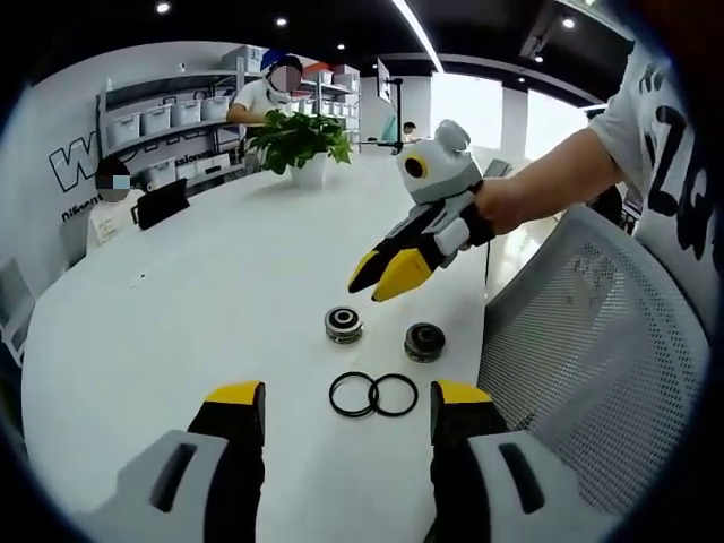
Is the spot at (562, 302) in excess of 3.7 inches from the lens? Write 1 for yes and 0 for no.
Answer: 1
When you look at this picture and think about how far things are from the camera, which would you say is nearer, the spot at (308, 183) or the table near (204, 283)?
Answer: The table near (204, 283).
Range to the spot at (359, 208) in inches?
Answer: 23.9 inches.
What's the z-distance of the spot at (444, 209) from the camera in inches?
Answer: 8.3 inches.
Quick check: how far is the table near (204, 283) from the spot at (359, 208) in inches?
Answer: 16.4 inches.
